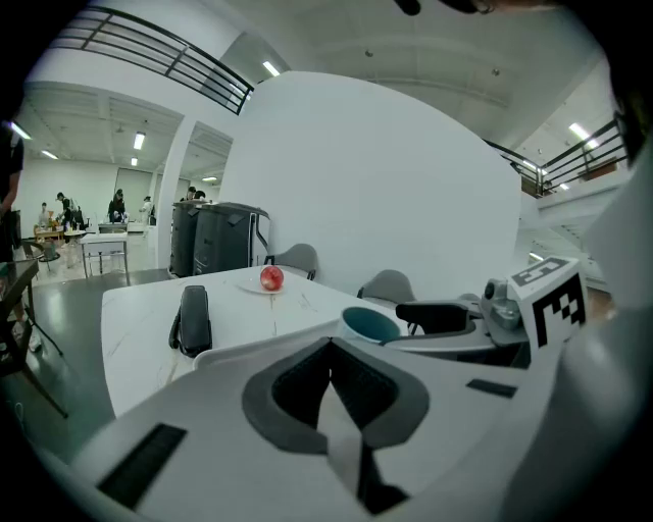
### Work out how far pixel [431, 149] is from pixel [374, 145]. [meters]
0.529

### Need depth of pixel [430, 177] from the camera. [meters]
1.107

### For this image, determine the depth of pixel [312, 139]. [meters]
1.476

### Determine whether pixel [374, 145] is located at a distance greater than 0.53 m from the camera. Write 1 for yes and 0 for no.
1

